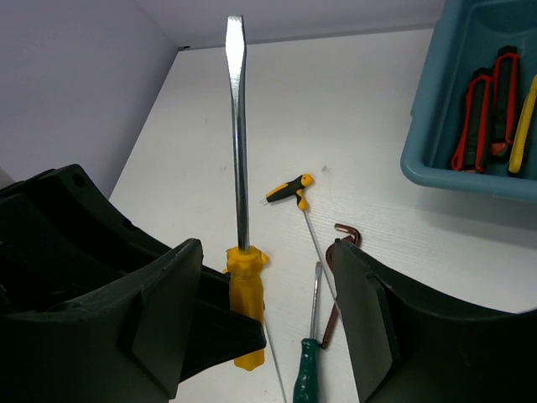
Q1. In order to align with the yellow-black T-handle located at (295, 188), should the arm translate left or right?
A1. right

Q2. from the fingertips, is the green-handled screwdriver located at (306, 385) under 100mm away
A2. no

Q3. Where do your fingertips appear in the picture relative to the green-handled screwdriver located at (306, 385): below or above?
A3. above

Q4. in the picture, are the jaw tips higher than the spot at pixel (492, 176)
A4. no

